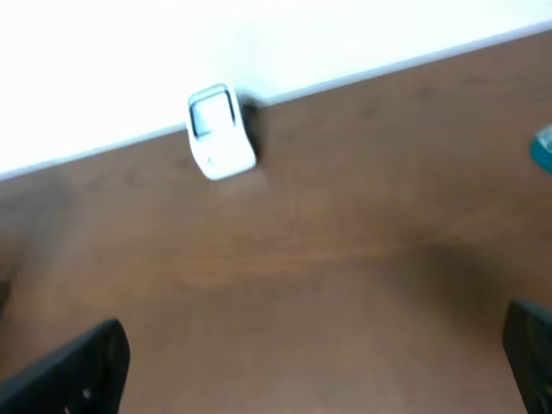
Operator: Which of the surface at (53, 338) and the surface at (376, 385) is at the front, depth-wise? Reply in plain English.
Robot: Going with the surface at (376, 385).
Operator: From where the camera stands, is the surface at (176, 158) or the surface at (266, 173) closer? Reply in plain English.
Robot: The surface at (266, 173) is closer to the camera.
Operator: What depth would a depth sensor at the camera report for the surface at (491, 125)? Reply in plain English.
Robot: Around 0.473 m.
